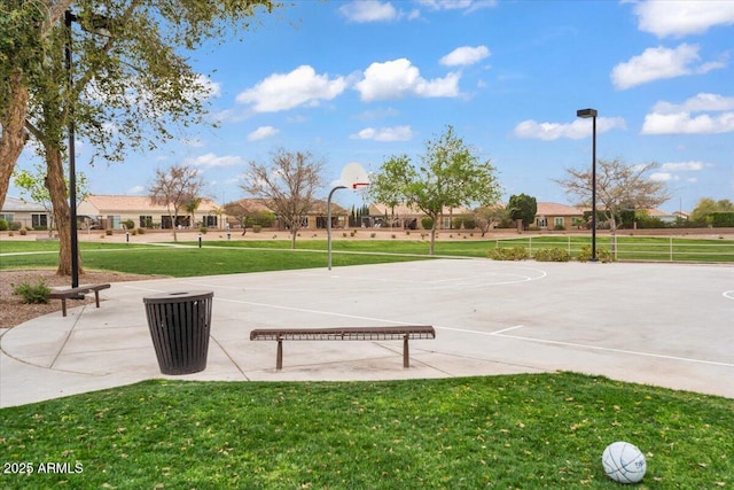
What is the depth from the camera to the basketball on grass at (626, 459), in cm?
389.5
